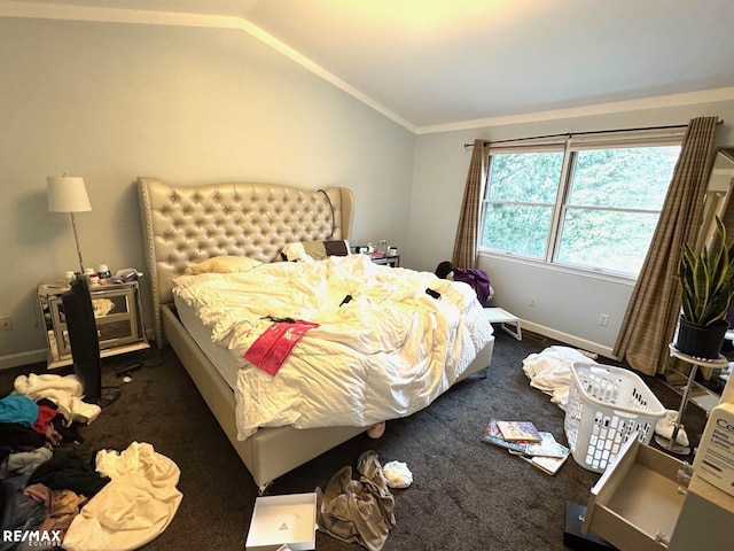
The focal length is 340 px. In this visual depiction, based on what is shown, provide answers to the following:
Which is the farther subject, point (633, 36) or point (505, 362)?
point (505, 362)

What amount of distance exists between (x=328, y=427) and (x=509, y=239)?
3.23m

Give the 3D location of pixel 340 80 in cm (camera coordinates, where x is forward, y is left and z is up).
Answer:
(375, 29, 212)

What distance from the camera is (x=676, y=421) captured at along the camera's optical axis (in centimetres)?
203

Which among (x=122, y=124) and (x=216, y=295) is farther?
(x=122, y=124)

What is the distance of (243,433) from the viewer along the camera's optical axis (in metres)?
1.45

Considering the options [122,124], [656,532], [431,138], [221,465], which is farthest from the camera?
[431,138]

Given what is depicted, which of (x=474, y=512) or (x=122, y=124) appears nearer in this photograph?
(x=474, y=512)

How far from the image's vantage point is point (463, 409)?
7.78 ft

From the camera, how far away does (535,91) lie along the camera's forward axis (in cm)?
311

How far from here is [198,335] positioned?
2.24 m

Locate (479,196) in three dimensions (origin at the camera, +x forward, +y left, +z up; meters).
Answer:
(4.03, -1.32, 0.92)

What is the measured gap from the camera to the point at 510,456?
1.97 meters

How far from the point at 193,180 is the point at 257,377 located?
229 cm

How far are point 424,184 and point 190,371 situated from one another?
360 cm

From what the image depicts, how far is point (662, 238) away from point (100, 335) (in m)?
4.46

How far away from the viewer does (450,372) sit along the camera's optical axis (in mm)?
2154

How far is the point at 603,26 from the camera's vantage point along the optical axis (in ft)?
7.09

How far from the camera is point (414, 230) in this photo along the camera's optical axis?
16.0ft

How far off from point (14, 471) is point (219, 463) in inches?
32.8

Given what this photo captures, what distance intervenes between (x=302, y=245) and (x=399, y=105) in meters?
2.06

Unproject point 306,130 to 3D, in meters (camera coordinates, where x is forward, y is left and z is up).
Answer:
(3.64, 0.64, 1.53)

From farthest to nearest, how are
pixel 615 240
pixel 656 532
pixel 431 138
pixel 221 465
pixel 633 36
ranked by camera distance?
pixel 431 138
pixel 615 240
pixel 633 36
pixel 221 465
pixel 656 532
